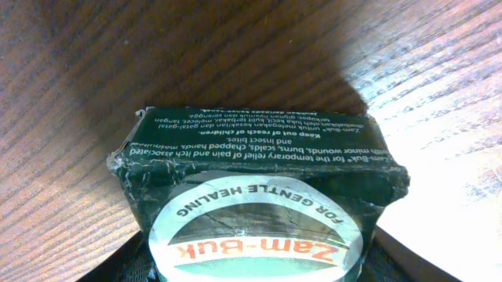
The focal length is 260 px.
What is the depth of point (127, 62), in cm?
6.5
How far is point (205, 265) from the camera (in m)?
0.064
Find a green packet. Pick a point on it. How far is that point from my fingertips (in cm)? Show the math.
Where the fingertips would meet: at (248, 233), depth ≈ 9.5 cm
Green packet: at (260, 188), depth ≈ 5.3 cm
Ahead = object depth − fingertip depth = 5.3 − 9.5 = -4.2 cm
Right of the fingertips ≈ 0.3 cm
Down from the fingertips ≈ -2.5 cm
Straight-line distance = √(ahead² + right² + down²) = √((-4.2)² + 0.3² + (-2.5)²) = 4.9 cm
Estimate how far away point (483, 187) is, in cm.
8.8
